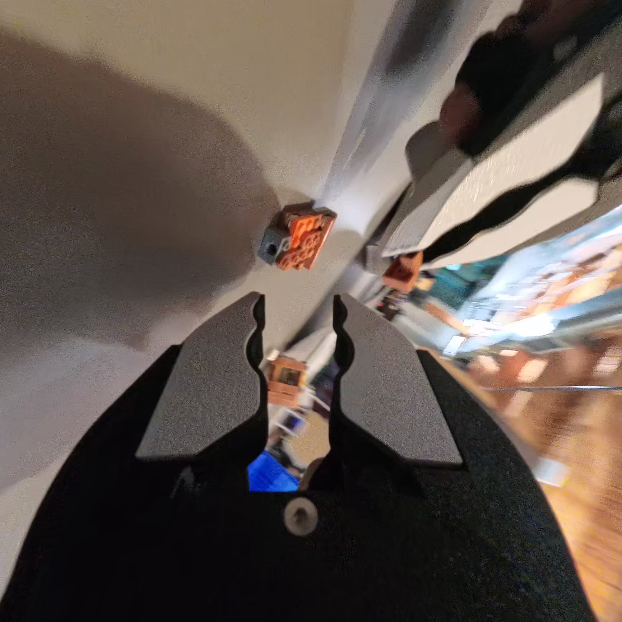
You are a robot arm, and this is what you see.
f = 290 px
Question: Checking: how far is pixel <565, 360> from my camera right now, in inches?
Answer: 172.5 in

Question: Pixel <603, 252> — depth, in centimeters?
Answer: 512.8 cm

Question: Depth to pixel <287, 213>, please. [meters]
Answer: 0.139 m

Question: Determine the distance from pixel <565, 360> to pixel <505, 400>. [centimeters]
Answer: 103.8 cm

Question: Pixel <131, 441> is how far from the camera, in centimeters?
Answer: 6.3 cm

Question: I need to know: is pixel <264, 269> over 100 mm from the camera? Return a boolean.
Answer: true

